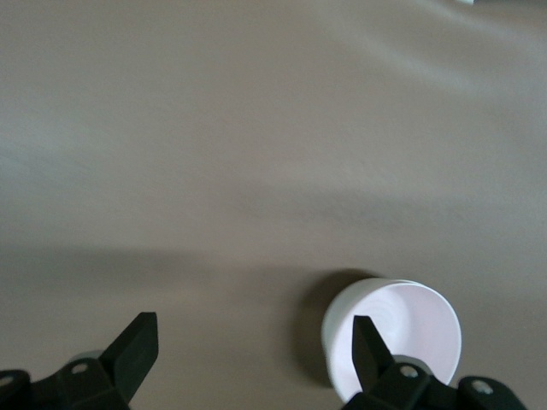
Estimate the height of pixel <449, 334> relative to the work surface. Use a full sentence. Relative to the work surface, the height of pixel <449, 334> is 41 millimeters.
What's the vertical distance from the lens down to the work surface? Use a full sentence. The lens's height over the work surface is 278 millimeters.
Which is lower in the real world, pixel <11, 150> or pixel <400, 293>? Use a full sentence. The one that's lower is pixel <11, 150>.
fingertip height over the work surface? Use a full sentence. To bring its tips level with the work surface, the hand must descend 119 millimeters.
